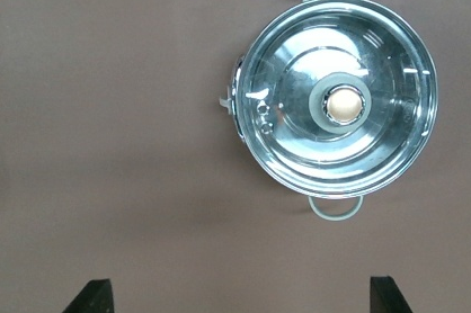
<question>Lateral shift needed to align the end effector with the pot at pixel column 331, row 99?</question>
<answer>right by 80 millimetres</answer>
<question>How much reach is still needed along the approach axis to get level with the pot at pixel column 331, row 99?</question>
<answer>318 millimetres</answer>
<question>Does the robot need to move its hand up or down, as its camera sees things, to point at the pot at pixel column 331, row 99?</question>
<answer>up</answer>
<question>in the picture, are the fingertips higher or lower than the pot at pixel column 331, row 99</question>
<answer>lower</answer>
